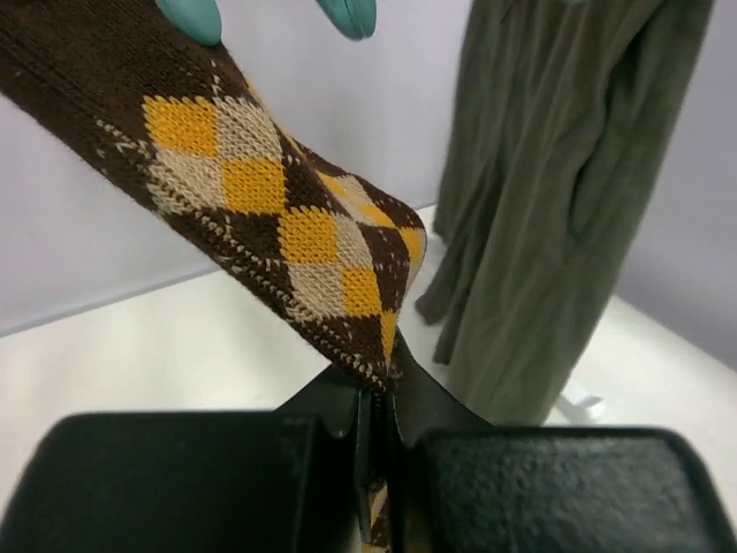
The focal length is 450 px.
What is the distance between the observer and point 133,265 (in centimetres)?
62.2

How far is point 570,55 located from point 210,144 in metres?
0.238

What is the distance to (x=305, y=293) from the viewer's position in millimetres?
83

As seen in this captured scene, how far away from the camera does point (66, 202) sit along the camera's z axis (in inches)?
20.97

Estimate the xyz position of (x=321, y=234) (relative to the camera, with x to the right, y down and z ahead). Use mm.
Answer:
(-10, -8, 87)

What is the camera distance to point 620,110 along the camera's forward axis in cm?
22.1

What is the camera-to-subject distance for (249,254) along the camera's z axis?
7.8 cm

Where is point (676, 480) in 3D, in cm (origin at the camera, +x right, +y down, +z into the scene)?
(2.1, 1.4, 3.1)

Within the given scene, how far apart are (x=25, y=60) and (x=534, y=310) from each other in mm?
290

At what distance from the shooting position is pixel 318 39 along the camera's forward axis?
60.4 cm

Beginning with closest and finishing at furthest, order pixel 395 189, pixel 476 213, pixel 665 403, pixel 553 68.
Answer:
pixel 553 68
pixel 476 213
pixel 665 403
pixel 395 189

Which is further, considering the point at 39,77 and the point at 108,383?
the point at 108,383

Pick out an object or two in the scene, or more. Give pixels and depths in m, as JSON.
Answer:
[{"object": "sock", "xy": [264, 196], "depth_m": 0.081}, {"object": "long olive garment", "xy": [553, 196], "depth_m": 0.266}]

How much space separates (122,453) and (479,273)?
0.356m

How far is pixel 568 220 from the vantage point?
0.262 meters

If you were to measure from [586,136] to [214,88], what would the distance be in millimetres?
216

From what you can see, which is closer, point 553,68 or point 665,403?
point 553,68

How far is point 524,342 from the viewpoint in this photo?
1.038ft
